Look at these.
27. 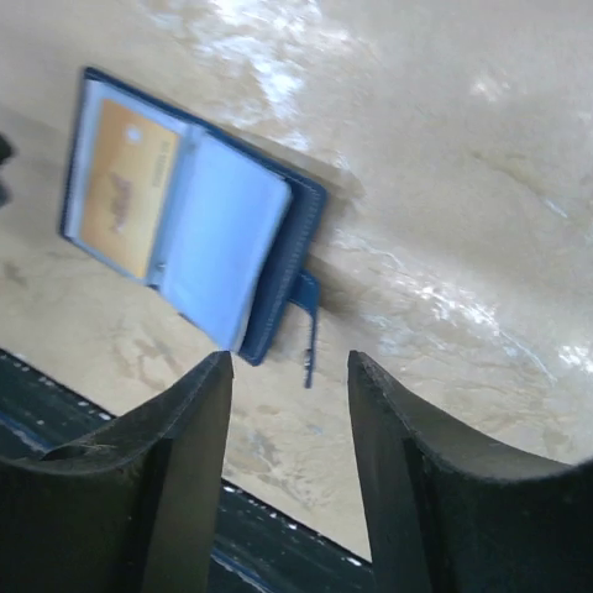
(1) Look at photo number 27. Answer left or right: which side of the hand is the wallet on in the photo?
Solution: Left
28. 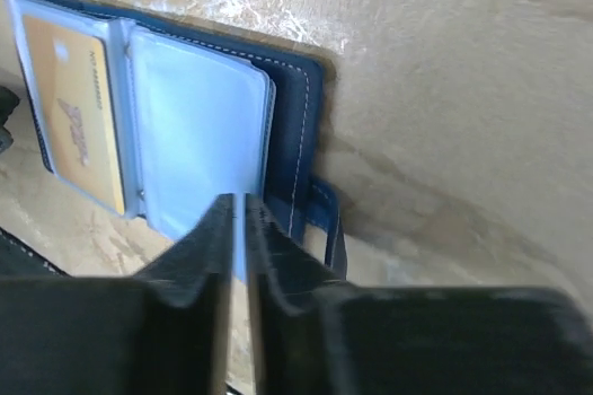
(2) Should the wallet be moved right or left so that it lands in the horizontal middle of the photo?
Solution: Right
